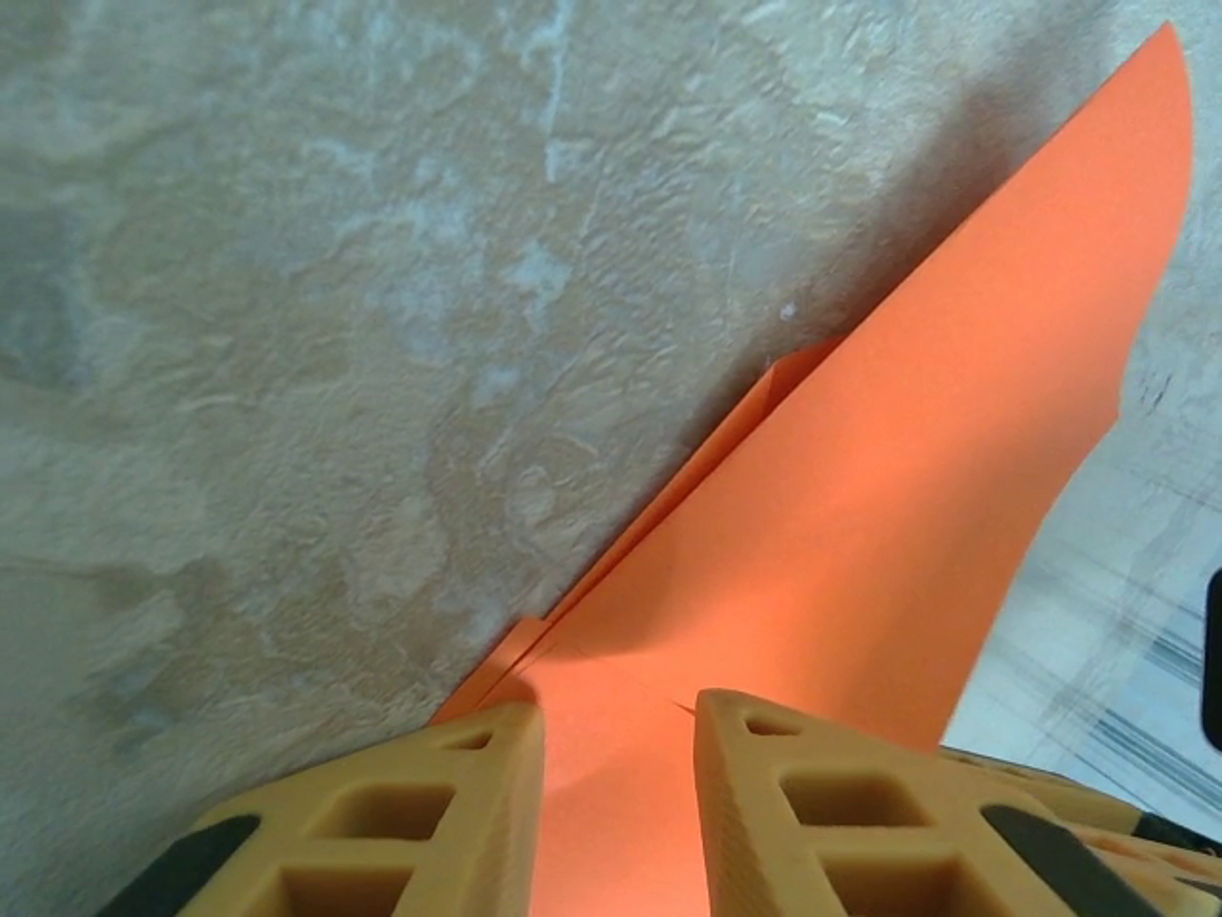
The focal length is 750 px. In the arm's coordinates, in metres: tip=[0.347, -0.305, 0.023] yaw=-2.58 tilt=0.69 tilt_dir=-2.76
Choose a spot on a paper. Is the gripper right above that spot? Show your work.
Paper: at (825, 562)
Going straight down, the gripper lands at: (593, 708)
Offset right in the image ≈ 0.045 m
Offset up in the image ≈ 0.001 m
Image right, in the arm's axes = (cos(yaw), sin(yaw)) = (cos(-2.58), sin(-2.58)) = (-0.846, -0.533)
Image up, in the arm's axes = (-sin(yaw), cos(yaw)) = (0.533, -0.846)
Move = offset right × image right + offset up × image up = 0.045 × (-0.846, -0.533) + 0.001 × (0.533, -0.846) = (-0.038, -0.025) m
New position = tip + move = (0.347, -0.305) + (-0.038, -0.025) = (0.309, -0.330) m
Distance to move = √((-0.038)² + (-0.025)²) = 0.045 m
Lined up (within 0.02 m)? 0.045 ≥ 0.02, so no
